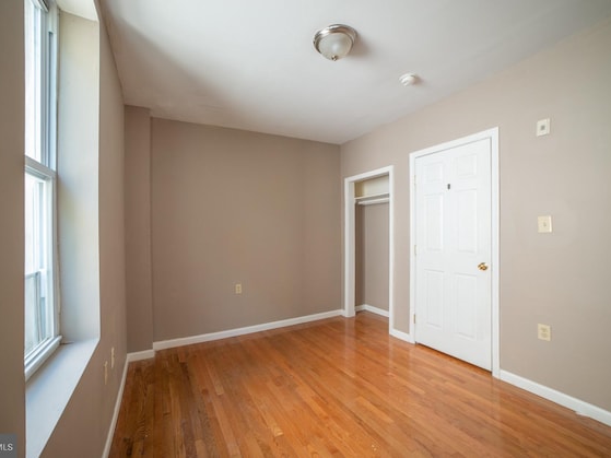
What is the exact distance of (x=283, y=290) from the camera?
3.76 meters

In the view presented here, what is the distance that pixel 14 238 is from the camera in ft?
2.08

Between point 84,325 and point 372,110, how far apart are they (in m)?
3.14

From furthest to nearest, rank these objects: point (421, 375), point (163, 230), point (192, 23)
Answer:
point (163, 230) → point (421, 375) → point (192, 23)

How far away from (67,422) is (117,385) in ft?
4.11

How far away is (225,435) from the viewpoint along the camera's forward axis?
1710mm

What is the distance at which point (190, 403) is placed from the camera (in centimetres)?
202

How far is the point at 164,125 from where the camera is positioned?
3.04 metres

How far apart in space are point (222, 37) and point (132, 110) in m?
1.54

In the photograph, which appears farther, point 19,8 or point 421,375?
point 421,375

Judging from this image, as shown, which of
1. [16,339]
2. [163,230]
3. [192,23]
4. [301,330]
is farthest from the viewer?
[301,330]

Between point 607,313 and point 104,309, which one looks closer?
point 104,309

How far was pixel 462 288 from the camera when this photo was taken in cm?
272

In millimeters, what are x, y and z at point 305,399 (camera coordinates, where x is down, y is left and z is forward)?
(1316, 9, 2094)

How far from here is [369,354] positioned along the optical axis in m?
2.86

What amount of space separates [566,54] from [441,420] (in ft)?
8.96

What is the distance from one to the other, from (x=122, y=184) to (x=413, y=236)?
309 cm

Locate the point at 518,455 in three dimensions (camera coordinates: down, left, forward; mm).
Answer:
(1293, -1210, 1613)

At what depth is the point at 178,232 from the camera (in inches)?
122

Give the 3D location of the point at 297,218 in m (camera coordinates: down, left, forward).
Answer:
(-0.16, 0.13, 3.90)

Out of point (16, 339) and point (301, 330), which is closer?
point (16, 339)

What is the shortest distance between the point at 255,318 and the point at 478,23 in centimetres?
353

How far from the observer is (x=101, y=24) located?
1.51m
